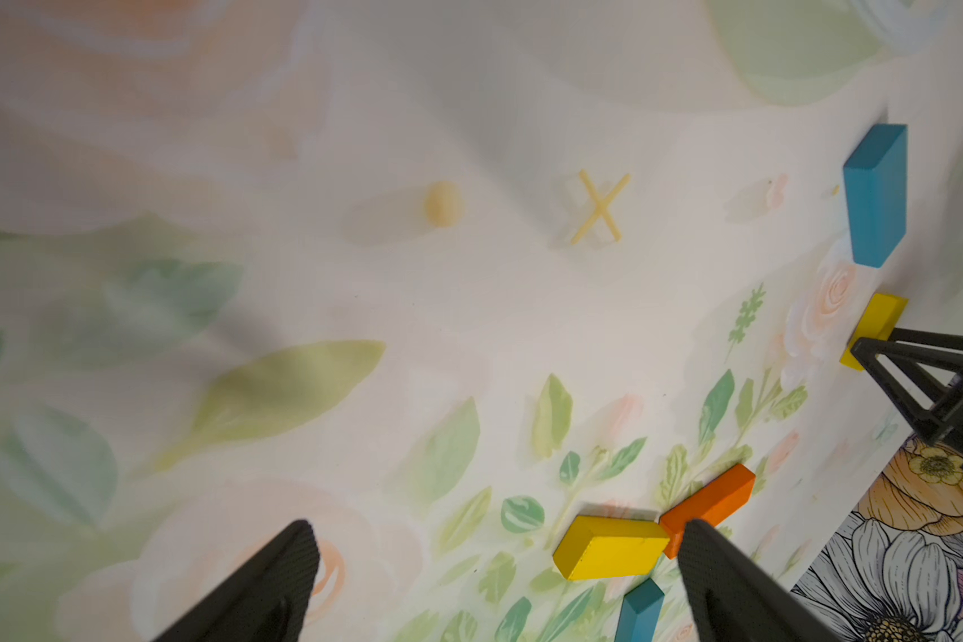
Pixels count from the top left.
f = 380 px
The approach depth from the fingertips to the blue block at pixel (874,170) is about 0.157 m.
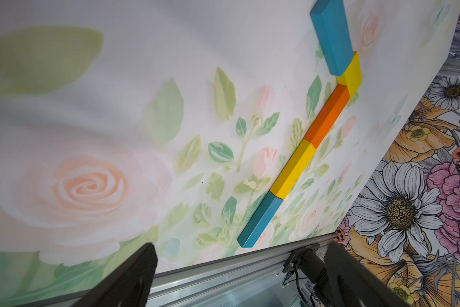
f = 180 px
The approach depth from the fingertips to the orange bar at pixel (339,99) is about 0.191 m.
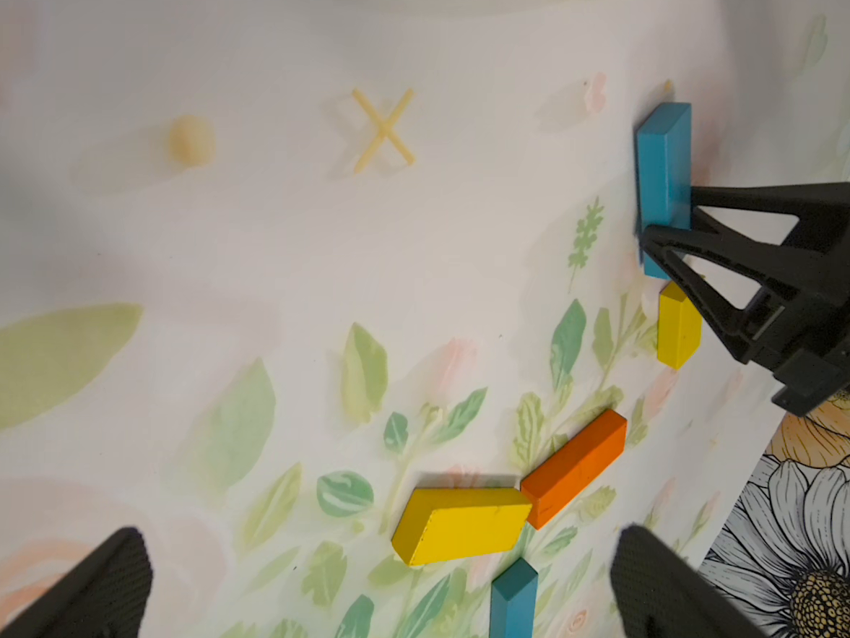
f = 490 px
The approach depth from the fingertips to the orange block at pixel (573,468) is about 0.153 m.
